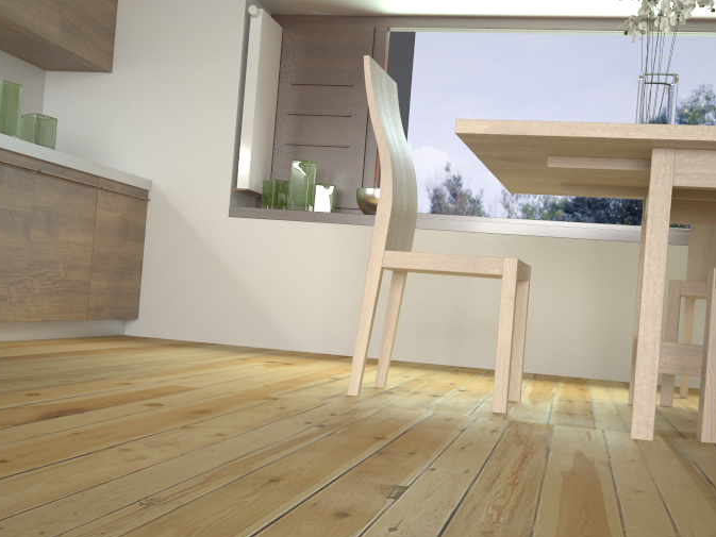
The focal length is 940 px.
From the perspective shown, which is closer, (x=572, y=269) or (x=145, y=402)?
(x=145, y=402)

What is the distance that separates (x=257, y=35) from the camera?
4.77 meters

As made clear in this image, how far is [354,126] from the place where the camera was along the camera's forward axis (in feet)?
16.4

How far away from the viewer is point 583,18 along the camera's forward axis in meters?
4.79

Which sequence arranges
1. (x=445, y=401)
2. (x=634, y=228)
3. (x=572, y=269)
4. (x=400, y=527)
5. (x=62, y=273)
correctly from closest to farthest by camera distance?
(x=400, y=527), (x=445, y=401), (x=62, y=273), (x=572, y=269), (x=634, y=228)

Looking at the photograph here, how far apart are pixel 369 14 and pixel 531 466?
3.66 m

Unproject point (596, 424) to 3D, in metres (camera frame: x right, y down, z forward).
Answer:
(0.64, 0.42, 2.54)

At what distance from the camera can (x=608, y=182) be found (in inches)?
118

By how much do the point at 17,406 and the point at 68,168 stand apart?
7.28ft

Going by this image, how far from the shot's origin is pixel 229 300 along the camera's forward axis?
15.5 feet

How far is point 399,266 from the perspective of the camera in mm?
2768

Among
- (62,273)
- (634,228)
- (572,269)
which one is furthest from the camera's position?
(634,228)

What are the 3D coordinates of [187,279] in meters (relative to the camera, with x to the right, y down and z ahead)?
(-0.86, 0.05, 4.77)

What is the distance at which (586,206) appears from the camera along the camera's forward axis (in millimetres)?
4770

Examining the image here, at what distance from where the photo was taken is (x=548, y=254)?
14.4 feet

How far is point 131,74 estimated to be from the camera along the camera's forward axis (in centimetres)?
489

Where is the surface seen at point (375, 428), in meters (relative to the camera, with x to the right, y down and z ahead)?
(0.04, 0.36, 2.15)

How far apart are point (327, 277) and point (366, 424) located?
96.4 inches

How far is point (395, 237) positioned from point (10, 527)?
6.27 feet

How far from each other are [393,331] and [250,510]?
186cm

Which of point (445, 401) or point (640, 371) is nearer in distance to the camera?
point (640, 371)

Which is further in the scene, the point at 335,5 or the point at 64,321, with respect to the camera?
the point at 335,5

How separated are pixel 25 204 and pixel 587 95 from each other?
9.07 feet
